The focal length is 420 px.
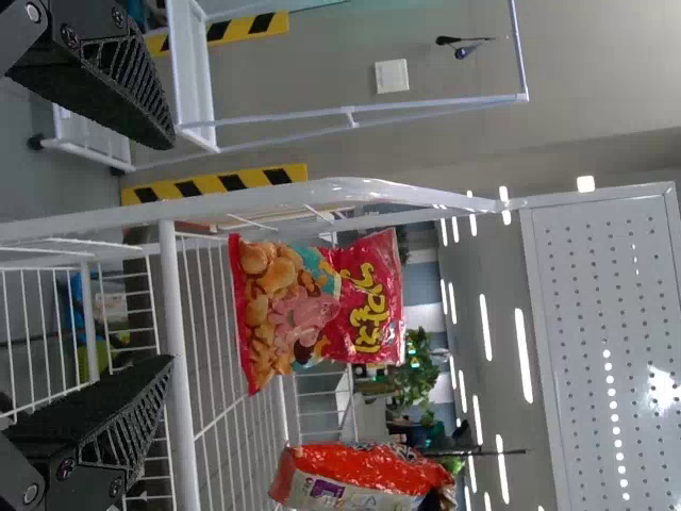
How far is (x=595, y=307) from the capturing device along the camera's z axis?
521 millimetres

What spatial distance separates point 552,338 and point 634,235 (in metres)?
0.163

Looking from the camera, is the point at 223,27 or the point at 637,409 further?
the point at 223,27

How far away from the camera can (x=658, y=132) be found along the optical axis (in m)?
1.478

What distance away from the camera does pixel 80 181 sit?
4.862 ft

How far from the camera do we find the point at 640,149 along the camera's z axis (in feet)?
5.529

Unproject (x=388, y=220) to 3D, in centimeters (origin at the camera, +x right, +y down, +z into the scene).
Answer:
(6.5, -4.0, 55.4)

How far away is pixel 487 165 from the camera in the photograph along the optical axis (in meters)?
1.649

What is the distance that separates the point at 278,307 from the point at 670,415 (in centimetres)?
49.7

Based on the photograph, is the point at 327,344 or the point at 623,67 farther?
the point at 623,67

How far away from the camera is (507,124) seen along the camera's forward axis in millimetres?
1511

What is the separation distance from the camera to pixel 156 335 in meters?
0.569

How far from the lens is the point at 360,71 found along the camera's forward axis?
5.246ft

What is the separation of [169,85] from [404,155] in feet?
3.252

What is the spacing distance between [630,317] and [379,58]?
137.0 cm

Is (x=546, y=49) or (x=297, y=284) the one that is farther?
(x=546, y=49)

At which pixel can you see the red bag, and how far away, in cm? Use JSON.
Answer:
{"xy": [318, 310], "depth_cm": 46.0}

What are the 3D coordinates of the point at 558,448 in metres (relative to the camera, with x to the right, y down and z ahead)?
(0.274, 0.248, 0.520)
